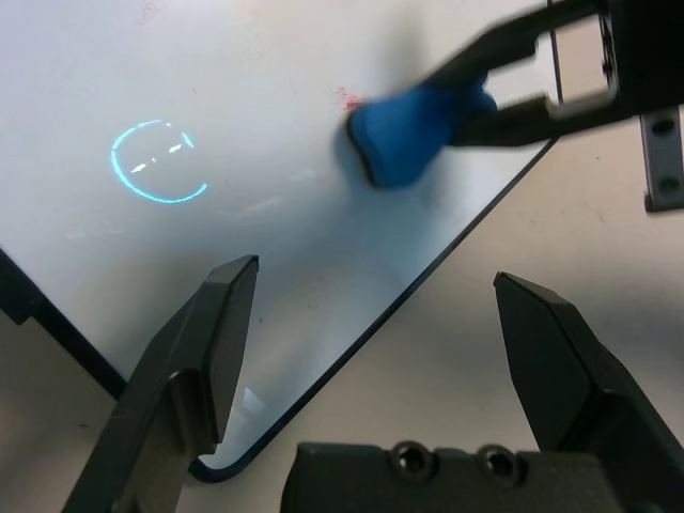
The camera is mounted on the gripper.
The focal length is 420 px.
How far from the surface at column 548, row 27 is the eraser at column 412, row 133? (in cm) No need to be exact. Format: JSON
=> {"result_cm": 6}
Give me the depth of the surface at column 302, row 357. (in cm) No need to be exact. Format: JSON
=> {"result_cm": 18}
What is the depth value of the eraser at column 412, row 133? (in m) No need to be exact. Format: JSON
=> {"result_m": 0.19}
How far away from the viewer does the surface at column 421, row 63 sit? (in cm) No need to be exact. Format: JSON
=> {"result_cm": 22}
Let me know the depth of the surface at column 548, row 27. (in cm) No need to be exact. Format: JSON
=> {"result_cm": 16}
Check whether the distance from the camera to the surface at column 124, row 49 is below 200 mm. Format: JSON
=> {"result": true}
